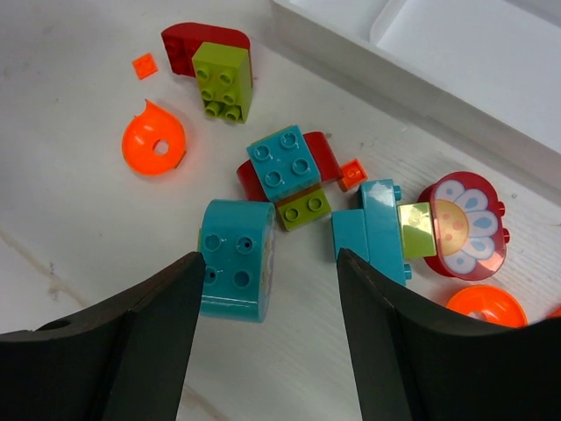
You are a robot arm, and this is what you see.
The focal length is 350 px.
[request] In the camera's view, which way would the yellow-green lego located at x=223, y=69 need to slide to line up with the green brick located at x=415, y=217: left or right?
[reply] right
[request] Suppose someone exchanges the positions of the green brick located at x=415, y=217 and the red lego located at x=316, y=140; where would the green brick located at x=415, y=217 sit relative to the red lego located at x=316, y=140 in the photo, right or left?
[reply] left
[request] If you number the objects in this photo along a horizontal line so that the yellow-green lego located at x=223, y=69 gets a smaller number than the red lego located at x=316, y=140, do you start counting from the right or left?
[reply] left
